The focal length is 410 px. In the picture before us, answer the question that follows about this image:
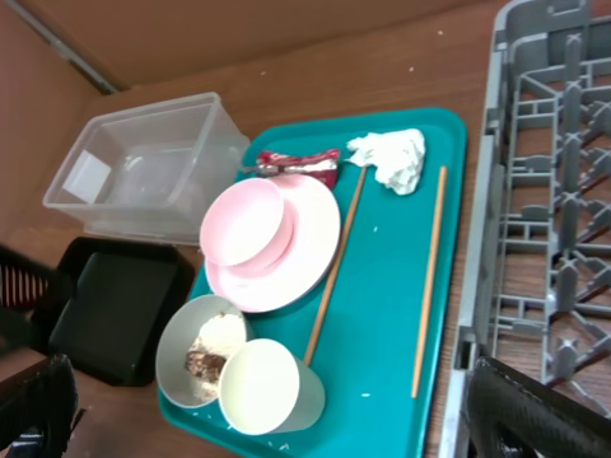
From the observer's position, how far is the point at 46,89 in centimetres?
93.6

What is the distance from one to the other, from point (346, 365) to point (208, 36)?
635 mm

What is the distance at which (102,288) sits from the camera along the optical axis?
0.625 metres

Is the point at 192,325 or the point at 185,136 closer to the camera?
the point at 192,325

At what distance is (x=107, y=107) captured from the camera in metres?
0.953

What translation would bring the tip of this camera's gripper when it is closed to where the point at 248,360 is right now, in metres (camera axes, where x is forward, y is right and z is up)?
(0.264, -0.042, -0.081)

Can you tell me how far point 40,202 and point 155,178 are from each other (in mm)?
376

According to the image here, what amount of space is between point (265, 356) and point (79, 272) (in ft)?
1.545

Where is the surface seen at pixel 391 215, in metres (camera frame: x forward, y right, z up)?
(0.463, 0.093, 0.015)

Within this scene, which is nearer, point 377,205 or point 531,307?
point 531,307

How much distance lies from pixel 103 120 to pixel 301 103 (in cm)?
35.3

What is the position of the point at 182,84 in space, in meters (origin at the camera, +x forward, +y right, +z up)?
(0.834, -0.255, 0.300)

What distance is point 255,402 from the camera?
0.338 meters

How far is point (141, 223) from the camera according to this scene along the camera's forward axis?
569mm

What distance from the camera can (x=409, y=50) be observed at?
58.3cm

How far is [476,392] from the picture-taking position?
3.79 inches

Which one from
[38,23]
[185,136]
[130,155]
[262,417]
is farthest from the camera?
[38,23]

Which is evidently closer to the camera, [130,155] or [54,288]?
[54,288]

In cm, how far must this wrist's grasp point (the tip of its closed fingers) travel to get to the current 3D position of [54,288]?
26.3

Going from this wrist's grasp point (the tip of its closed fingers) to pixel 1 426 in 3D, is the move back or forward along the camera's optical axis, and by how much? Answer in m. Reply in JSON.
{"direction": "back", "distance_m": 0.028}

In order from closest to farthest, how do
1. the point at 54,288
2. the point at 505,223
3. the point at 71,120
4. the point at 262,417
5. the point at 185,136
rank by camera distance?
the point at 54,288 → the point at 262,417 → the point at 505,223 → the point at 185,136 → the point at 71,120

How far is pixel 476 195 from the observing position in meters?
0.325

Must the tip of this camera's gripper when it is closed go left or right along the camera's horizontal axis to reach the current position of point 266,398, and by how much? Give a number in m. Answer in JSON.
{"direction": "left", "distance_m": 0.024}

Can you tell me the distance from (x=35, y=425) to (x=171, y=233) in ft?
1.696

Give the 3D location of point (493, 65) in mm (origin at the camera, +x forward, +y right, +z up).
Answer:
(376, 164, 144)

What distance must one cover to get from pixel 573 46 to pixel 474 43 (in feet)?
0.537

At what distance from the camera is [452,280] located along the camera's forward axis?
1.319 ft
